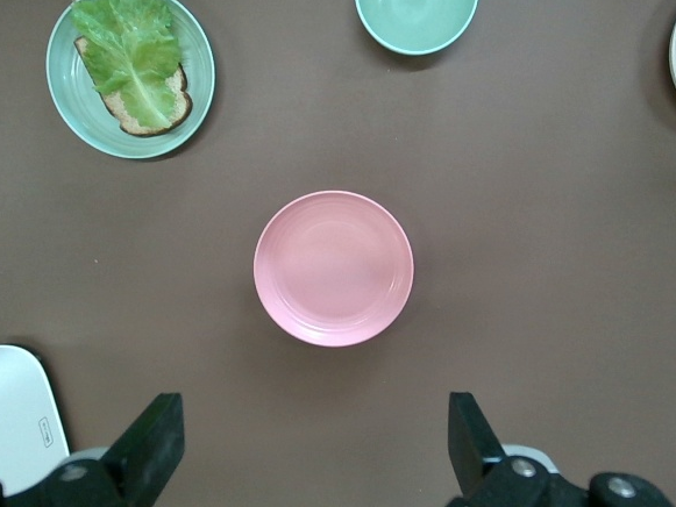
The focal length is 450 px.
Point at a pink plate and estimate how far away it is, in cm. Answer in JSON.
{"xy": [333, 257], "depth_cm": 57.8}
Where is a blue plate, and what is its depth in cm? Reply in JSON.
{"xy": [79, 105], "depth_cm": 54.5}
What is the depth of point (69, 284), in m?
0.589
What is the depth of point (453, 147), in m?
0.559
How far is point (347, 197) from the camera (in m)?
0.554
